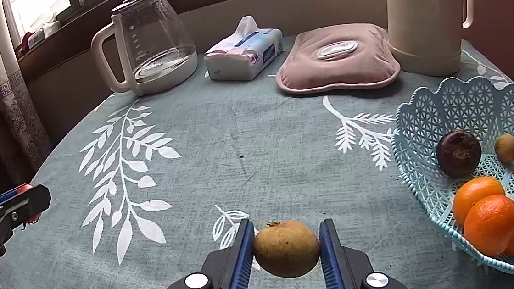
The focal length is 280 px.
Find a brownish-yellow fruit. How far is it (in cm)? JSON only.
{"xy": [286, 248], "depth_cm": 10.9}
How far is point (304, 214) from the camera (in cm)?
22.4
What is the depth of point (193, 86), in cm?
46.5
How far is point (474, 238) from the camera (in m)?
0.133
